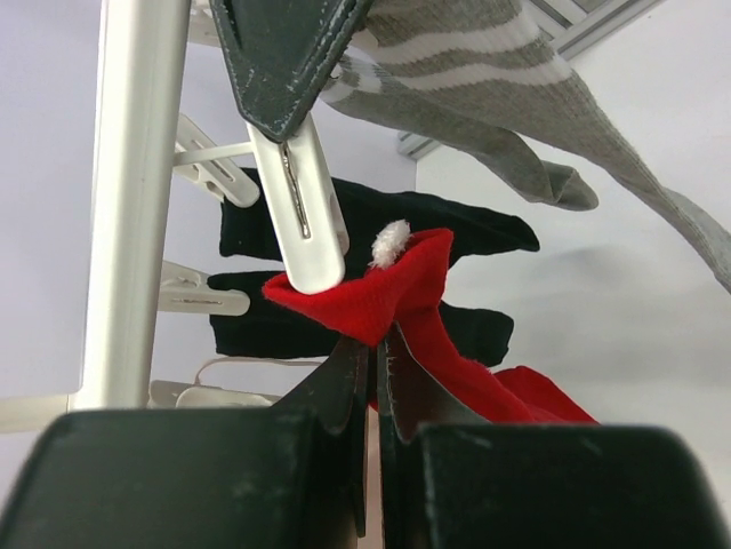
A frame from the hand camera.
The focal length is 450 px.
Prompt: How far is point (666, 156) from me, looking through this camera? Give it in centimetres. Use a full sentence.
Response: The camera sees point (666, 156) at a depth of 40.1 centimetres.

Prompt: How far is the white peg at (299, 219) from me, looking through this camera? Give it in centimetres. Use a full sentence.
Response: The camera sees the white peg at (299, 219) at a depth of 10.4 centimetres.

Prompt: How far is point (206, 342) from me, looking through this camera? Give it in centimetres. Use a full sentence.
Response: The camera sees point (206, 342) at a depth of 50.5 centimetres.

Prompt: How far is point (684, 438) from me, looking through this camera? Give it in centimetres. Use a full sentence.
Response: The camera sees point (684, 438) at a depth of 35.0 centimetres.

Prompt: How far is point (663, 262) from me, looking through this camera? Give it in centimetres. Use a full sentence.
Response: The camera sees point (663, 262) at a depth of 38.8 centimetres.

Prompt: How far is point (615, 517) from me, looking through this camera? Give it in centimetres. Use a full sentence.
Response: The camera sees point (615, 517) at a depth of 2.9 centimetres.

